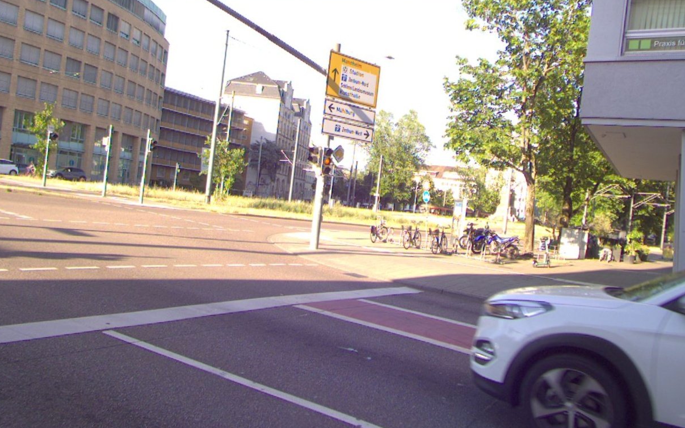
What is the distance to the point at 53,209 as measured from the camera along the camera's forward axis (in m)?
18.5

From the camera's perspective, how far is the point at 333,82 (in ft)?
55.9

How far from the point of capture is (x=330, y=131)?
1714 cm

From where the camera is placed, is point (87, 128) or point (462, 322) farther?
point (87, 128)

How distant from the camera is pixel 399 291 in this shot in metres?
11.7

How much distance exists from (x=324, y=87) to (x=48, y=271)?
33.6 feet

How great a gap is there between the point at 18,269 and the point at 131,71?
2973 inches

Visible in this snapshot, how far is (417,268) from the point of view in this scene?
1569cm

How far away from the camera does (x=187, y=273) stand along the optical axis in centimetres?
963

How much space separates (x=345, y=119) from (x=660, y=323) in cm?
1433

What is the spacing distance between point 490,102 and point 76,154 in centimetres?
5913

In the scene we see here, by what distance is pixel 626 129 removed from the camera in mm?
13552

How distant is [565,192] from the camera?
114ft

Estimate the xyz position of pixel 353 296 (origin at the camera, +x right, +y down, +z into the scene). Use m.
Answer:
(0.19, 1.41, 9.91)

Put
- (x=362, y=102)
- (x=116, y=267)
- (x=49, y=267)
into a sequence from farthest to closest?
1. (x=362, y=102)
2. (x=116, y=267)
3. (x=49, y=267)

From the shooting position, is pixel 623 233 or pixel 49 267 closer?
pixel 49 267

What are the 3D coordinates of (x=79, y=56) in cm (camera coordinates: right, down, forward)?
(-3152, -1810, 6670)

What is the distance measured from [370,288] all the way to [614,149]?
32.0 ft

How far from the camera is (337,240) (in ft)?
76.8

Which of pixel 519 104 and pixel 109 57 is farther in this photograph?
pixel 109 57

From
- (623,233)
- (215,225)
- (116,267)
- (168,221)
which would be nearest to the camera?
(116,267)

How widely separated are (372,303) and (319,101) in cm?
894

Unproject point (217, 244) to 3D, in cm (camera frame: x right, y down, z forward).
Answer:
(-342, 81, 1524)
